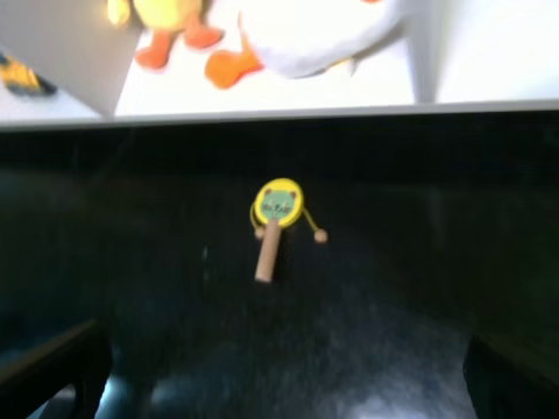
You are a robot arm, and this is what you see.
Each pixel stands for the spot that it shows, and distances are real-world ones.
<question>What is the distance between point <455, 390> and point <128, 366>, measured point to point?</question>
<answer>317 millimetres</answer>
<question>For this photo, is point <455, 390> or point <178, 19> closer to the camera?</question>
<answer>point <455, 390></answer>
<question>Give me the range from the camera to point <473, 199>.</question>
<answer>316 millimetres</answer>
<question>Point <128, 366>: less than 730 millimetres from camera? (Y/N)</question>
<answer>Y</answer>
<question>How much distance separates the camera from point <443, 204>?</question>
<answer>324 millimetres</answer>
<question>What distance is point <254, 243> from the camera at?</question>
<answer>389 millimetres</answer>
